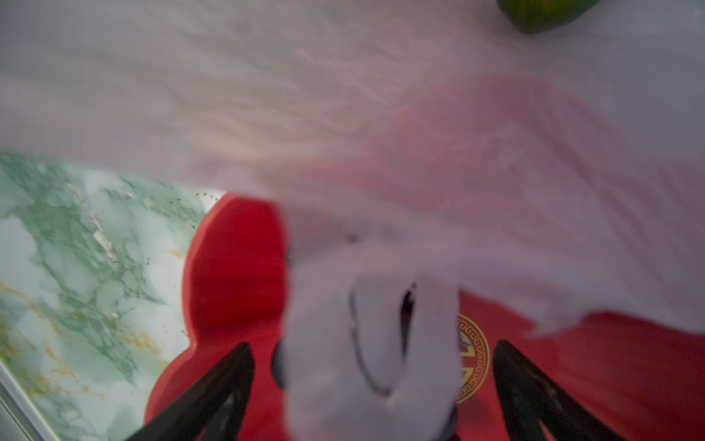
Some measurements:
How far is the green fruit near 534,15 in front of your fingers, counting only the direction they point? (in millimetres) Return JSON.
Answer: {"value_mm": 62}
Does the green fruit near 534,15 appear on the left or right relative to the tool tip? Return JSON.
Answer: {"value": "right"}
